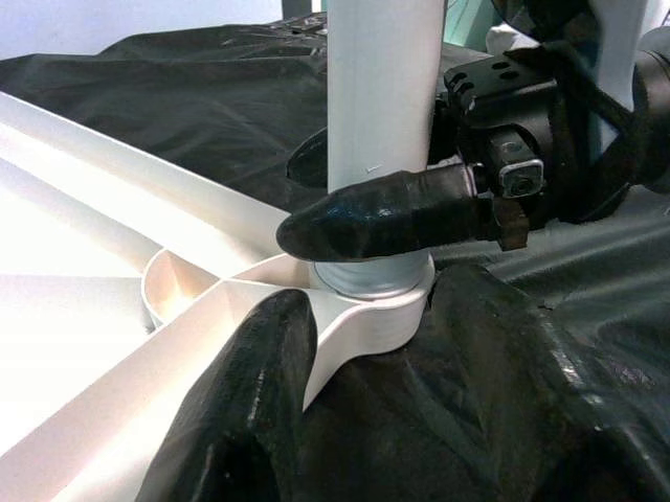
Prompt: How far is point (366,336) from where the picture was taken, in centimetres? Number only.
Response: 14.9

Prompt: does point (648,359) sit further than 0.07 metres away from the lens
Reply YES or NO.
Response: YES

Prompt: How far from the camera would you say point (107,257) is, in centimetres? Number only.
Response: 19.2

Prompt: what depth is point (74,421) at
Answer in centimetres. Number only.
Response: 9.4

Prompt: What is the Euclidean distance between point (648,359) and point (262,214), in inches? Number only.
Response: 6.5

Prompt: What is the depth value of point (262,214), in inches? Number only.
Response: 7.3

